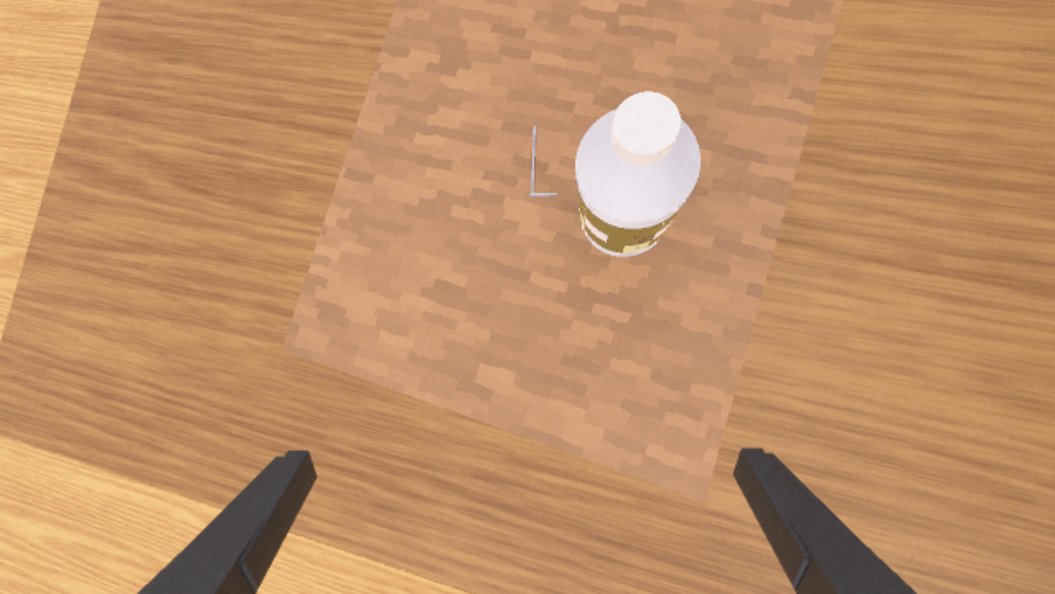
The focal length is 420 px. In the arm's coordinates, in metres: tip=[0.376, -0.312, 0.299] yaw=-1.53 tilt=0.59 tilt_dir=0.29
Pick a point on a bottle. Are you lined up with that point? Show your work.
Bottle: at (635, 174)
Going straight down, the gripper lands at: (572, 377)
Offset right in the image ~ 0.039 m
Offset up in the image ~ 0.112 m
Image right, in the arm's axes = (cos(yaw), sin(yaw)) = (cos(-1.53), sin(-1.53)) = (0.041, -0.999)
Image up, in the arm's axes = (-sin(yaw), cos(yaw)) = (0.999, 0.041)
Move = offset right * image right + offset up * image up = 0.039 * (0.041, -0.999) + 0.112 * (0.999, 0.041) = (0.113, -0.034) m
New position = tip + move = (0.376, -0.312) + (0.113, -0.034) = (0.489, -0.346) m
Length of the move = sqrt(0.113**2 + (-0.034)**2) = 0.118 m
Lined up (within 0.02 m)? 0.118 >= 0.02, so no
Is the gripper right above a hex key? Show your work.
Hex key: at (533, 169)
Going straight down, the gripper lands at: (572, 377)
Offset right in the image ~ -0.030 m
Offset up in the image ~ 0.168 m
Image right, in the arm's axes = (cos(yaw), sin(yaw)) = (cos(-1.53), sin(-1.53)) = (0.041, -0.999)
Image up, in the arm's axes = (-sin(yaw), cos(yaw)) = (0.999, 0.041)
Move = offset right * image right + offset up * image up = -0.030 * (0.041, -0.999) + 0.168 * (0.999, 0.041) = (0.167, 0.037) m
New position = tip + move = (0.376, -0.312) + (0.167, 0.037) = (0.543, -0.275) m
Length of the move = sqrt(0.167**2 + 0.037**2) = 0.171 m
Lined up (within 0.02 m)? 0.171 >= 0.02, so no
